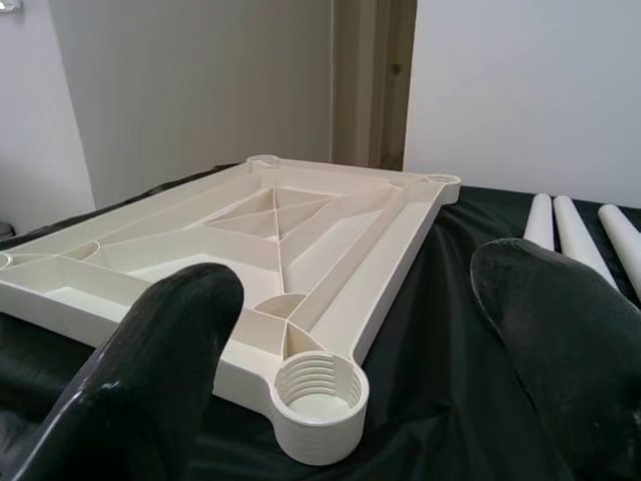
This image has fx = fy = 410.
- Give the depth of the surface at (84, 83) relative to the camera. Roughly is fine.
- about 0.85 metres
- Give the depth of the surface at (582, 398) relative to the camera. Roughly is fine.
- about 0.06 metres
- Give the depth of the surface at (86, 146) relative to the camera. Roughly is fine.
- about 0.87 metres
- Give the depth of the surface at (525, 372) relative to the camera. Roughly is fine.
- about 0.08 metres
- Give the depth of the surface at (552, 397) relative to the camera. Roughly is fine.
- about 0.07 metres
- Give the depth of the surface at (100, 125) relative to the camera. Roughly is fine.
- about 0.88 metres
